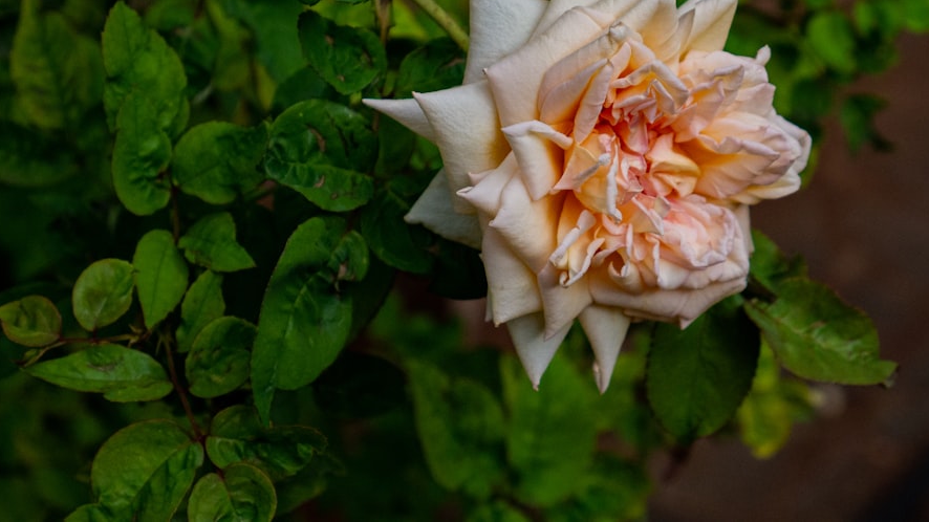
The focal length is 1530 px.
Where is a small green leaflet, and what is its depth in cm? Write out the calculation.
Location: (305, 309)
Opposite edges: (261, 418), (341, 219)
Apparent size = √((341 − 261)² + (418 − 219)²) = 214 px
Real size ≈ 5.0 cm
Depth = focal length × real size ÷ apparent size = 1530 × 5.0 ÷ 214 = 35.7 cm
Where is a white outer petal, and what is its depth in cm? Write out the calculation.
Location: (465, 133)
Opposite edges: (457, 86), (472, 211)
Apparent size = √((472 − 457)² + (211 − 86)²) = 126 px
Real size ≈ 2.8 cm
Depth = focal length × real size ÷ apparent size = 1530 × 2.8 ÷ 126 = 34.0 cm
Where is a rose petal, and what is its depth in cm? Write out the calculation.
Location: (663, 299)
Opposite edges: (592, 298), (743, 289)
Apparent size = √((743 − 592)² + (298 − 289)²) = 151 px
Real size ≈ 3.5 cm
Depth = focal length × real size ÷ apparent size = 1530 × 3.5 ÷ 151 = 35.5 cm
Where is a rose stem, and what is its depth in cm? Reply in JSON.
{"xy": [432, 9], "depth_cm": 37.7}
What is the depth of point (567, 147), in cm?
33.8
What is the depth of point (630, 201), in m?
0.35
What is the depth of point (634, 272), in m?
0.34
